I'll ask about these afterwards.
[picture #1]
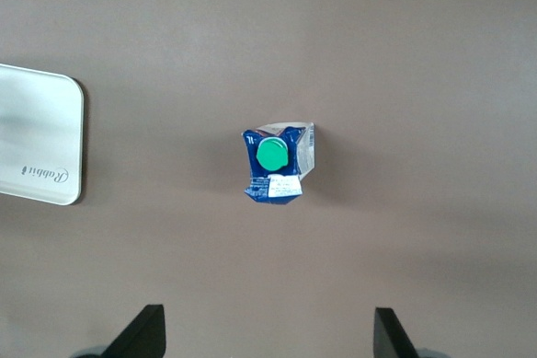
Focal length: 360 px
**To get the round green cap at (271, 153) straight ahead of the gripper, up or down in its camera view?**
up

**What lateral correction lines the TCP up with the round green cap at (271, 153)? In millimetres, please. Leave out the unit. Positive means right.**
-13

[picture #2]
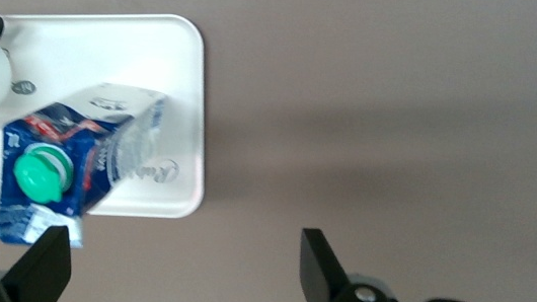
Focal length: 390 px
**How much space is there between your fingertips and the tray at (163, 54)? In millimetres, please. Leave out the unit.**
275

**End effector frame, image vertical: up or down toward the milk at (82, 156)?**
up

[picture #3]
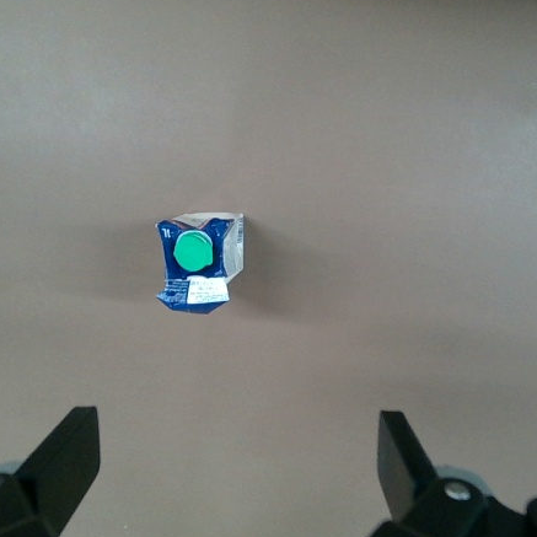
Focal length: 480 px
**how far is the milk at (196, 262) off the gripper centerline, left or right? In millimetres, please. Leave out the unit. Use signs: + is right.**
-52

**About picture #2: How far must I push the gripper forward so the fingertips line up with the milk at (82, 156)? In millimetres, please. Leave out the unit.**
82

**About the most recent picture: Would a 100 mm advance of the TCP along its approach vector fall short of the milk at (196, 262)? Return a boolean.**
true

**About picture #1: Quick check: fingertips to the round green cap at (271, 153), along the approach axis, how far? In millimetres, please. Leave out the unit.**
209

